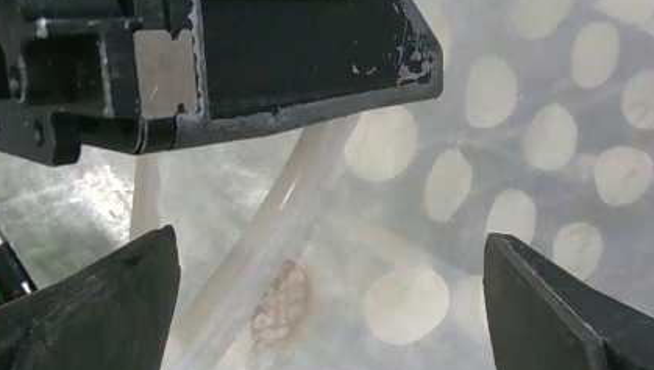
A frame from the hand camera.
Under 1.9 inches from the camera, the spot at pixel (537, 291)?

No

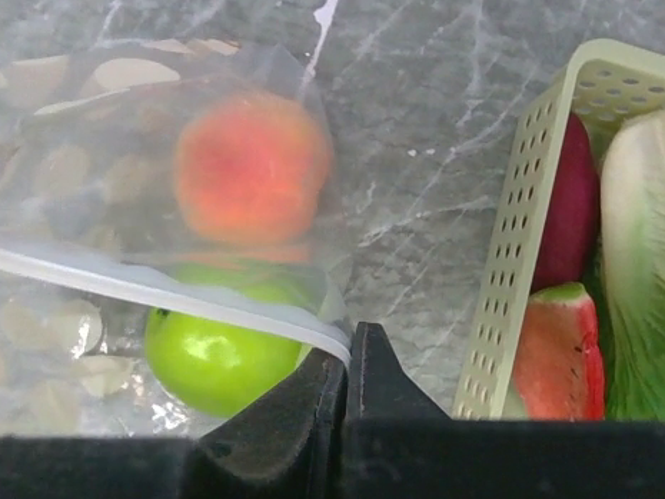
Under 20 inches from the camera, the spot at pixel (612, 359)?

Yes

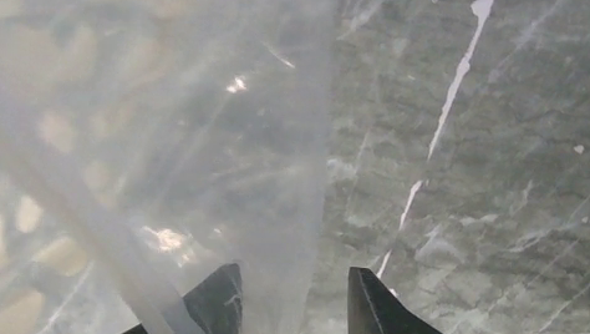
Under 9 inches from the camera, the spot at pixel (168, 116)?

No

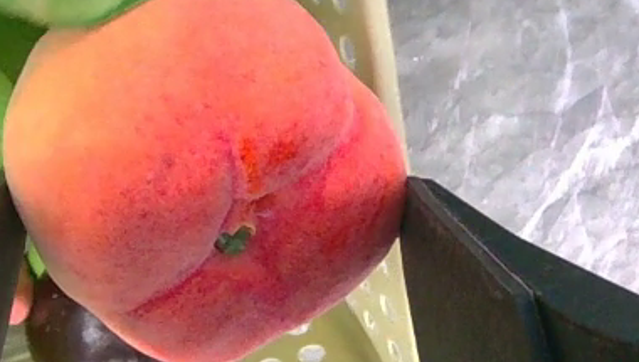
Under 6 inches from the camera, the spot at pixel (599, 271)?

No

